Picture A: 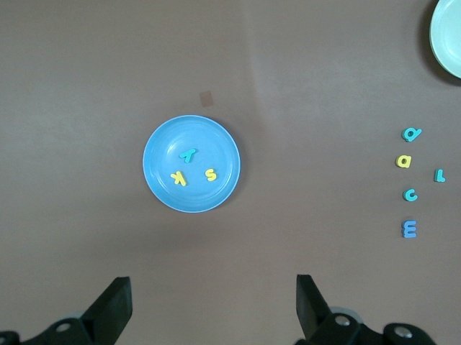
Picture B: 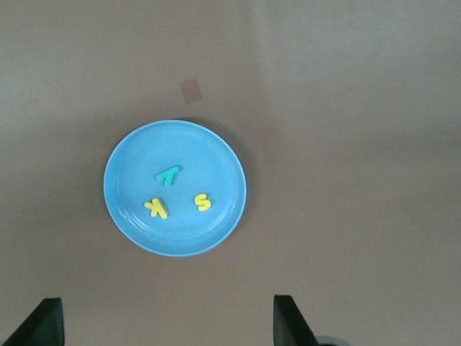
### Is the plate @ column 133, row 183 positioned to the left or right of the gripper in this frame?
left

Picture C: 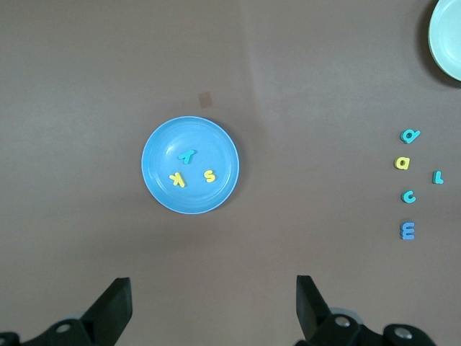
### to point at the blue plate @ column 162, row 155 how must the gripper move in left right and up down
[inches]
left: 5.4, up: 2.7

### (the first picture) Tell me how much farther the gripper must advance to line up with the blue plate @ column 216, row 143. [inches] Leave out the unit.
16.5

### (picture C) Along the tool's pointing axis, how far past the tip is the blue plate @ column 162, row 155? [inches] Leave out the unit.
16.6

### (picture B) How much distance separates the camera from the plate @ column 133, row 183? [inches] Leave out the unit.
20.1

